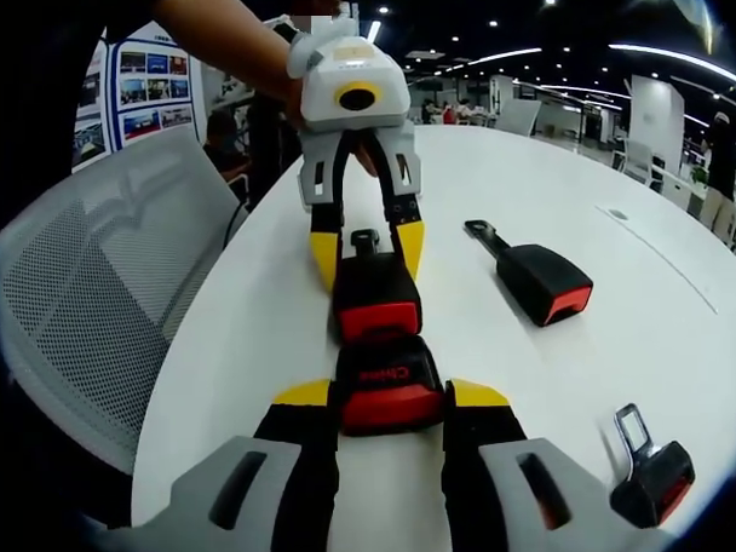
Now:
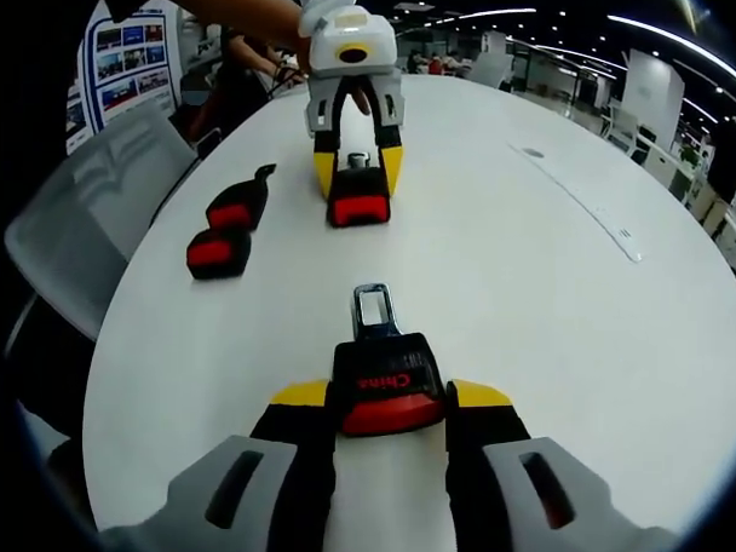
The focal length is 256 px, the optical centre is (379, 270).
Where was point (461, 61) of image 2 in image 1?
[474, 108]
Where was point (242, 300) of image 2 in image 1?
hidden
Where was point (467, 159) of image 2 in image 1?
[579, 231]
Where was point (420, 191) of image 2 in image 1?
hidden
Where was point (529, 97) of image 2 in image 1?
[541, 140]
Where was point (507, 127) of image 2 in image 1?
[577, 186]
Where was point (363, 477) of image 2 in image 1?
moved
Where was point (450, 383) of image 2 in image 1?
on the gripper
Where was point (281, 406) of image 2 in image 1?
on the gripper
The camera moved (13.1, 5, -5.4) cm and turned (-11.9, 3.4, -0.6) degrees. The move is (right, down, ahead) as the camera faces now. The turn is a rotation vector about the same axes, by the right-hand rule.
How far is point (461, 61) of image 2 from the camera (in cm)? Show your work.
Match in image 1: (474, 108)
Lens distortion: too large to triangulate
Estimated depth ≈ 328.4 cm
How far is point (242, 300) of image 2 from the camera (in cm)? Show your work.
Match in image 1: hidden, so can't triangulate
Estimated depth ≈ 16.3 cm
